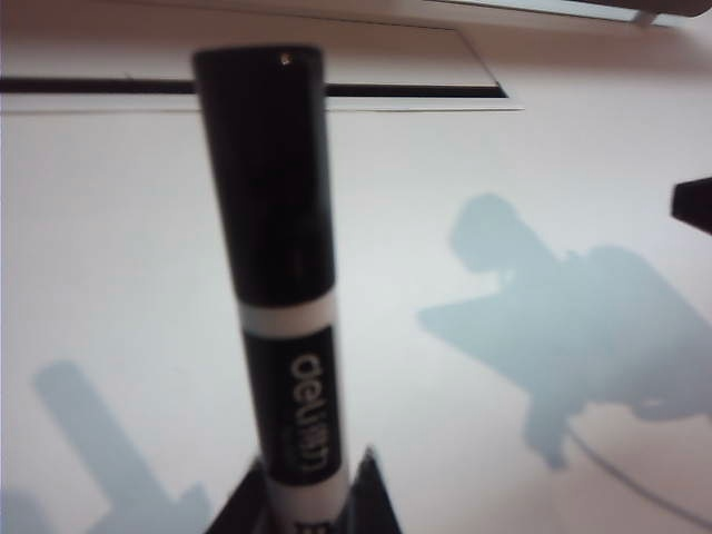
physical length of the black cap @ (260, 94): 3.0 cm
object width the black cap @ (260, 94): 1.3 cm
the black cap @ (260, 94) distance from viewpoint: 5.1 cm
